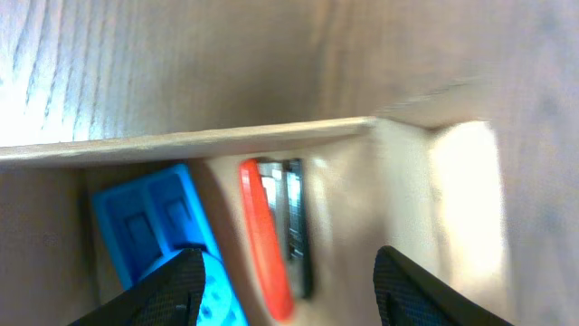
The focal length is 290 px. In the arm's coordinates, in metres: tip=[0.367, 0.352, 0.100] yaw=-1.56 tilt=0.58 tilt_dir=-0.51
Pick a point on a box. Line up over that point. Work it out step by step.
Box: pixel (417, 145)
Spot straight below the gripper: (237, 224)
Error right in the picture ~ 0.131 m
Error up in the picture ~ 0.057 m
Picture right, in the arm's axes = (cos(yaw), sin(yaw)) = (cos(-1.56), sin(-1.56)) = (0.011, -1.000)
Picture up, in the arm's axes = (-sin(yaw), cos(yaw)) = (1.000, 0.011)
Move = error right * picture right + error up * picture up = 0.131 * (0.011, -1.000) + 0.057 * (1.000, 0.011) = (0.058, -0.130) m
New position = tip + move = (0.367, 0.352) + (0.058, -0.130) = (0.425, 0.222) m
Length of the move = sqrt(0.058**2 + (-0.130)**2) = 0.142 m
Lined up to begin with (within 0.02 m)? 0.142 >= 0.02, so no
